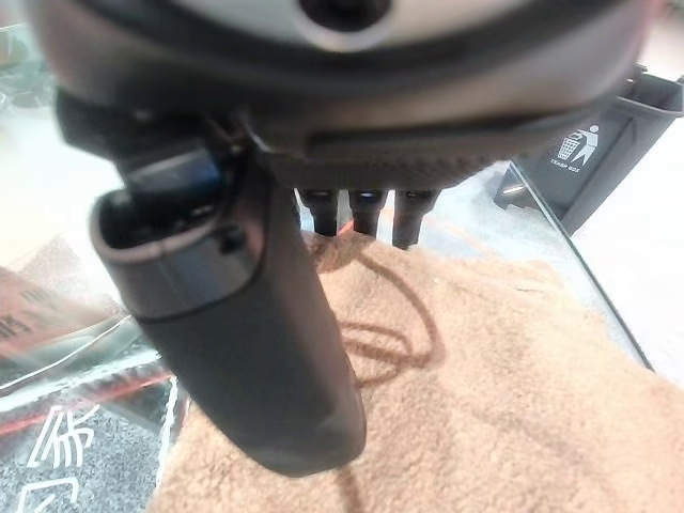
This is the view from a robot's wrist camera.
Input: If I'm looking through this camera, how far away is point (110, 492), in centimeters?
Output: Depth: 14.2 centimeters.
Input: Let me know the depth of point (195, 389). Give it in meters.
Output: 0.073 meters from the camera.
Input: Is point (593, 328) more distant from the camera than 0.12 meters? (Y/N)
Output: Y
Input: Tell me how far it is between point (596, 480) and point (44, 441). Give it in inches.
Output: It's about 9.7 inches.
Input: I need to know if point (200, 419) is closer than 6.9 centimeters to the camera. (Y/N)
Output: N
